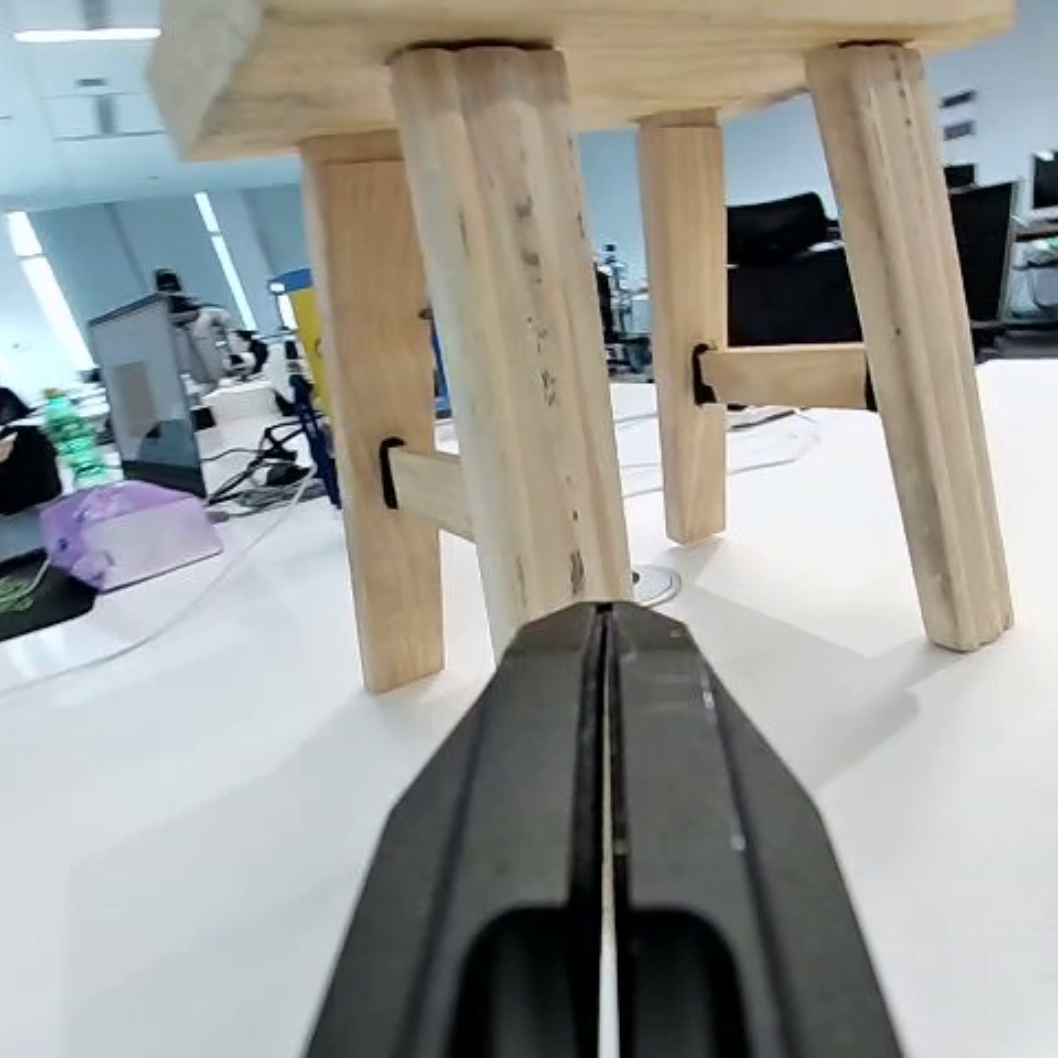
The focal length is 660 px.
Tell me the width of the light wooden leg @ (869, 89) in the real world. Reply in plain English. About 0.038 m.
Measure the light wooden leg @ (869, 89) for me, longest side. Reply in plain English. 0.214 m.
So how far away from us is the light wooden leg @ (869, 89) in this picture? Reply in plain English. Looks like 0.212 m.
